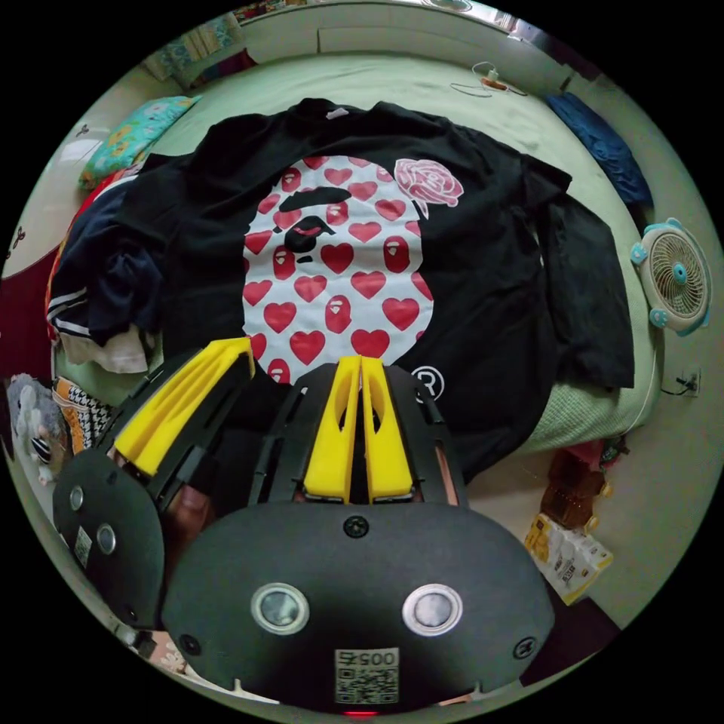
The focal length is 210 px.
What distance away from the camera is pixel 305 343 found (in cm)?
22.8

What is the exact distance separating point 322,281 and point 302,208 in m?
0.12

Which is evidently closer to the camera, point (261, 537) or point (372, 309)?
point (261, 537)

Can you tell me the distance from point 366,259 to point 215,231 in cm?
23.2

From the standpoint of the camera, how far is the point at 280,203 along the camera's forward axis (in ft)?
0.76

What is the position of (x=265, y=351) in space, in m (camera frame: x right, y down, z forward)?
(-0.115, -0.015, 0.230)

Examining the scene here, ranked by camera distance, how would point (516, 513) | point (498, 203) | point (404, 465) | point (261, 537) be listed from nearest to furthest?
1. point (261, 537)
2. point (404, 465)
3. point (498, 203)
4. point (516, 513)

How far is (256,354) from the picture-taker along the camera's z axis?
0.23 metres

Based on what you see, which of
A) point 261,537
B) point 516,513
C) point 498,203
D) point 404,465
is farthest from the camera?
point 516,513

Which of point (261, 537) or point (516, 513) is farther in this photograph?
point (516, 513)

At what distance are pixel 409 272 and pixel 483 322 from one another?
10.2cm

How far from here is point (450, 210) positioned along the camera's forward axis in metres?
0.21

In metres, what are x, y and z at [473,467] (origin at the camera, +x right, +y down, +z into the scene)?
(0.136, 0.128, 0.223)

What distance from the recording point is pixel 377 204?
0.736 ft

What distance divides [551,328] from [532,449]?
0.20 m

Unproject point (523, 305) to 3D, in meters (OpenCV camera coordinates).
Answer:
(0.193, -0.072, 0.205)

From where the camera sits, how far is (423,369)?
0.22 metres

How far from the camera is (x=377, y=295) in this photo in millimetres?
229

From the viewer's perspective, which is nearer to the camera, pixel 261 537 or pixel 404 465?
pixel 261 537

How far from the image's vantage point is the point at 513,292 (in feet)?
0.67

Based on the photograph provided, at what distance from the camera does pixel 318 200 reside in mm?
229

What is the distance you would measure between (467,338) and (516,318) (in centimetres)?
7.4

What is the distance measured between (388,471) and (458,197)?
32.6cm
